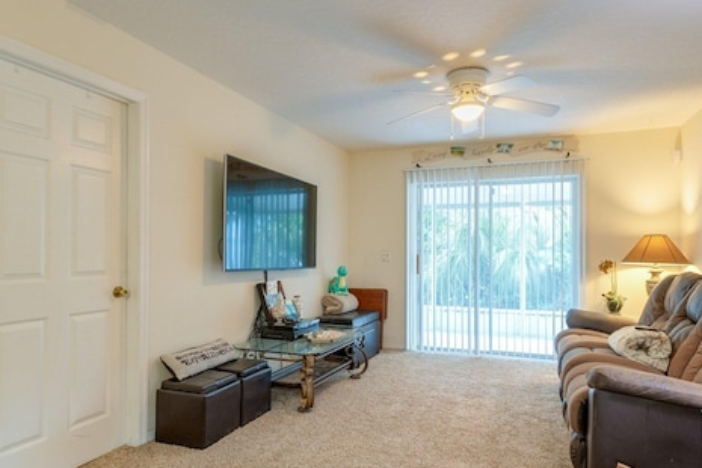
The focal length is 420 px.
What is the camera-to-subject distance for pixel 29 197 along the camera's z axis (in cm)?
211

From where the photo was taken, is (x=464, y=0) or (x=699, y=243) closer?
(x=464, y=0)

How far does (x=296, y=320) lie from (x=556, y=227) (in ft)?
9.36

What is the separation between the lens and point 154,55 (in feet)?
8.95

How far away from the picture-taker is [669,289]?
3.10 metres

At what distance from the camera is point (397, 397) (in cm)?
321

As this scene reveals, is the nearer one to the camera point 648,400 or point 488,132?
point 648,400

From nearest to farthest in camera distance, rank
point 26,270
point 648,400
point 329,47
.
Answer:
point 648,400 → point 26,270 → point 329,47

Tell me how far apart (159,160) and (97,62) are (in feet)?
1.94

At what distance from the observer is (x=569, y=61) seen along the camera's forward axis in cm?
269

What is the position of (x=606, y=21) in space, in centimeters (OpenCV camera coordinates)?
(138, -113, 224)

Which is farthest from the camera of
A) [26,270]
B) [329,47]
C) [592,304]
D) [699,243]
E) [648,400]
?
[592,304]

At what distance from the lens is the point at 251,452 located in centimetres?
234

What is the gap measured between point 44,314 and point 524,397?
3208 millimetres

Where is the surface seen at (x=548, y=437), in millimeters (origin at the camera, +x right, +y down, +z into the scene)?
(1237, 1268, 2448)

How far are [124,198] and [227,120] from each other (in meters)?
1.06

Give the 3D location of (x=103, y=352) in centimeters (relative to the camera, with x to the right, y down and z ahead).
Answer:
(-140, 68, 242)

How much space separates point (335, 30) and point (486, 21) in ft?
2.71

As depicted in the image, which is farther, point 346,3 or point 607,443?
point 346,3

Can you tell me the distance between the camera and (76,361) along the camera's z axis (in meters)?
2.28

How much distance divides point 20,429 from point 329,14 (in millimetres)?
2553

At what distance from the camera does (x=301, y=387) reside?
3096 mm

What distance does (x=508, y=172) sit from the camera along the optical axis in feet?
14.8
